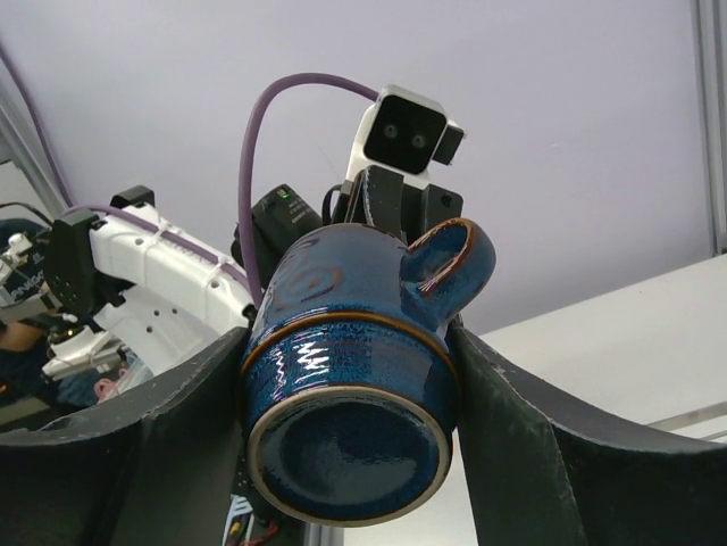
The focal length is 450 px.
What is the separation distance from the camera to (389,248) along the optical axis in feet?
0.495

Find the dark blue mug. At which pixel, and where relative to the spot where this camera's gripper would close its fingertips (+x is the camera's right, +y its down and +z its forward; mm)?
(340,387), offset (-2, 5, -48)

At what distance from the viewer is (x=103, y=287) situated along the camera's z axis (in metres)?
0.437

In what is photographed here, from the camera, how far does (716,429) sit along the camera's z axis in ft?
1.495

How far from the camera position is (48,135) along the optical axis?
696mm

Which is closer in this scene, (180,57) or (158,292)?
(158,292)

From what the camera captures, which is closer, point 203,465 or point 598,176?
point 203,465

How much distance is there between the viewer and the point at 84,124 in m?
0.689

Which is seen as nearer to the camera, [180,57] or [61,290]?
[61,290]

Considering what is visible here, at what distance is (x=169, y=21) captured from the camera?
2.085 ft

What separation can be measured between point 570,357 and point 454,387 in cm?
58.8

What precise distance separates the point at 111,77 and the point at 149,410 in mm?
749

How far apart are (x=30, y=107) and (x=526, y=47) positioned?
75.6cm

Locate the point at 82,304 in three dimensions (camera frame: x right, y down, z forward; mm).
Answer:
(-282, 27, 442)

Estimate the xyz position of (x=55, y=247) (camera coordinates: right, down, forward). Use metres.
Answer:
(-0.292, -0.028, 0.417)

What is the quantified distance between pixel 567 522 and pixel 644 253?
2.783 ft

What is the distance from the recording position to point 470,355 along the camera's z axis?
0.393 ft

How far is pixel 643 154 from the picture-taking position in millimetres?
709
